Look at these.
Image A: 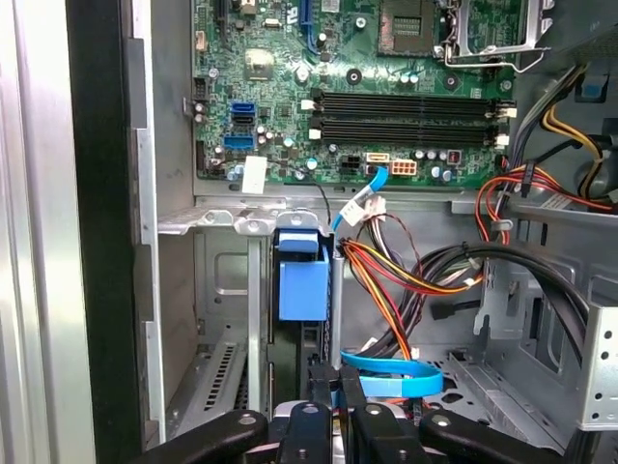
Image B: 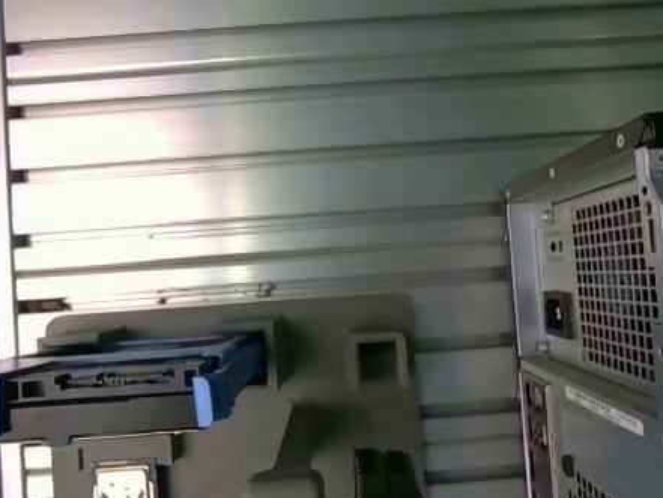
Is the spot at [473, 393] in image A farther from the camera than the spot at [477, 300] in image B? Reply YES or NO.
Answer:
NO.
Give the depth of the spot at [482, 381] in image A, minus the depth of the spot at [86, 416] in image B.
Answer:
10.2 centimeters.
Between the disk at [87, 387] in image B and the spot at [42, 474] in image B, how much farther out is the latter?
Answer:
15.3 centimeters.
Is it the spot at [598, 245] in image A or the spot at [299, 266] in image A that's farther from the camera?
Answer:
The spot at [598, 245] in image A.
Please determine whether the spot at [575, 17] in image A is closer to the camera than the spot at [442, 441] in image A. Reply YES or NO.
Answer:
NO.
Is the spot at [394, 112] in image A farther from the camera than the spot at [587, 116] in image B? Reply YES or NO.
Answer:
NO.
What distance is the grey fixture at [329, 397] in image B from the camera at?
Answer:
35.4 centimeters.
